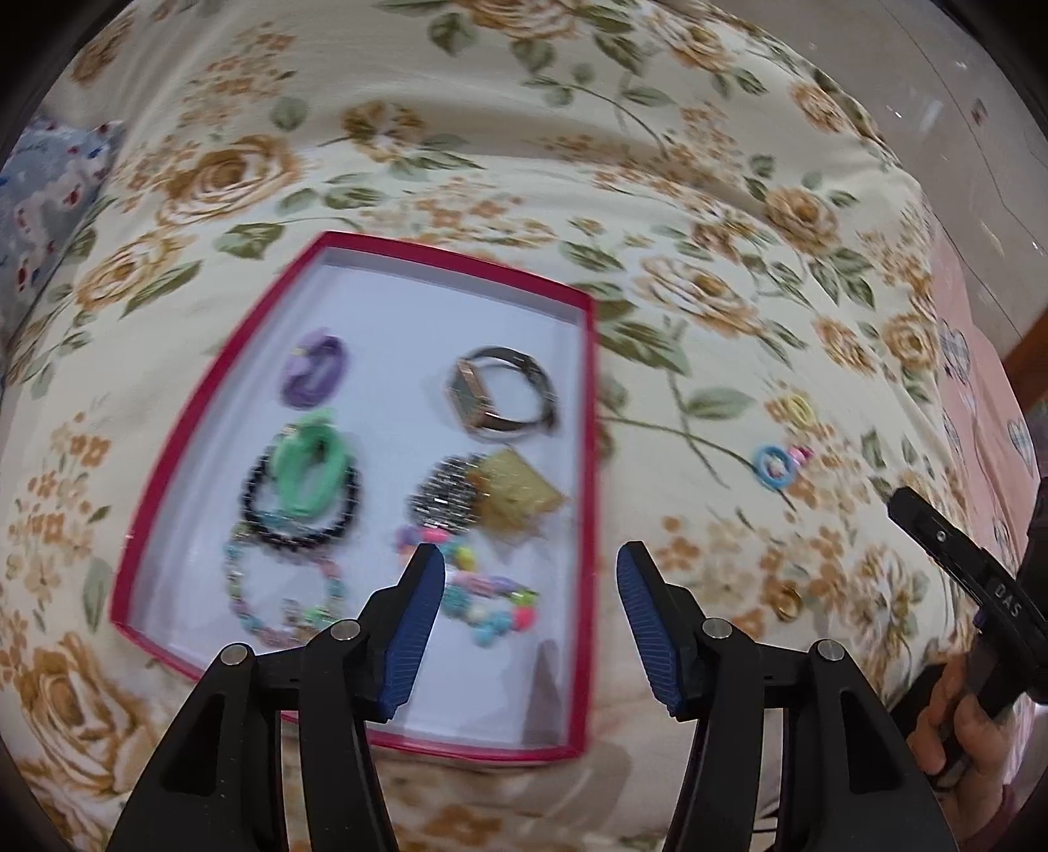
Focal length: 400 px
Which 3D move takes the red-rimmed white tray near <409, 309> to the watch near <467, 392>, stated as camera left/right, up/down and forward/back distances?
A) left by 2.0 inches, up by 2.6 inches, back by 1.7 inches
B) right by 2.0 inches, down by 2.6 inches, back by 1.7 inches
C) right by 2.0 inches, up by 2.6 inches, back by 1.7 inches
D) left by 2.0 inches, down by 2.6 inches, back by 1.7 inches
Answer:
B
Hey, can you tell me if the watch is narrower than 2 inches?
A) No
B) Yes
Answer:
A
